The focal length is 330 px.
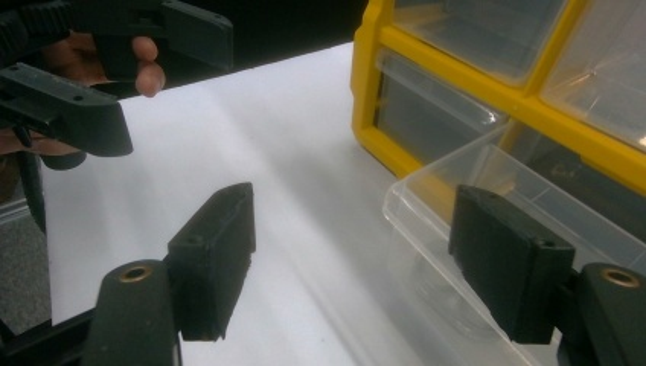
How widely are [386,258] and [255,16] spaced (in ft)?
1.129

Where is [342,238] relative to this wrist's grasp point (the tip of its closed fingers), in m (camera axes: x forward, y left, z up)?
(0.149, -0.007, -0.037)

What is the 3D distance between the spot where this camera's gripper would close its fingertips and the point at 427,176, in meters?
0.075

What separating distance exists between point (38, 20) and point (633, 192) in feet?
0.998

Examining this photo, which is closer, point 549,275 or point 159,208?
point 549,275

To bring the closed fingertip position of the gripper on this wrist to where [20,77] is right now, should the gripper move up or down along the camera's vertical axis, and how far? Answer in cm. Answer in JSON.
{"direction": "up", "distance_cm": 4.2}

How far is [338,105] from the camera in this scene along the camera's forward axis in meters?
0.391

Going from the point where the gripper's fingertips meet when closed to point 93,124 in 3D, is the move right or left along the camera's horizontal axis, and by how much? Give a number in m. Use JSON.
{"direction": "left", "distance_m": 0.086}

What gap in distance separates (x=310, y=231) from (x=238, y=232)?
198 millimetres

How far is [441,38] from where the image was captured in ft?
0.730

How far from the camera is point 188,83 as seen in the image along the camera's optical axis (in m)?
0.424

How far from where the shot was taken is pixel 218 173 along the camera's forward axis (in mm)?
310

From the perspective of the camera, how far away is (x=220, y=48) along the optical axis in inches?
6.73

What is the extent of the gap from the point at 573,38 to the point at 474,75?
53 millimetres

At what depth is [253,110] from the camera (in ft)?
1.251

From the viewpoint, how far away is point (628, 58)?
15.1 cm

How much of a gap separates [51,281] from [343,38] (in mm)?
454

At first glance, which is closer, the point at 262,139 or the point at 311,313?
the point at 311,313

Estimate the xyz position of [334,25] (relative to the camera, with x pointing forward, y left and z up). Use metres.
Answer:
(0.481, -0.018, 0.230)

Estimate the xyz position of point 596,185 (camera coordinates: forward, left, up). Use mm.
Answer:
(182, -152, -1)

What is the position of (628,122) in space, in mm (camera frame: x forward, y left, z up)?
(158, -147, 29)

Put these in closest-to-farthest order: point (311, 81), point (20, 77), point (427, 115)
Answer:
point (20, 77), point (427, 115), point (311, 81)

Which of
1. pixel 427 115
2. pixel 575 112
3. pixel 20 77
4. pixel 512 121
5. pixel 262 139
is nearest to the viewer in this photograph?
pixel 20 77

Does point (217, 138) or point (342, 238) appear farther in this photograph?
point (217, 138)

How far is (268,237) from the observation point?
26.1 centimetres

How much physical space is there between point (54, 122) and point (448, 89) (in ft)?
0.701

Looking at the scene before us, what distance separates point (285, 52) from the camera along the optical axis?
1.536ft
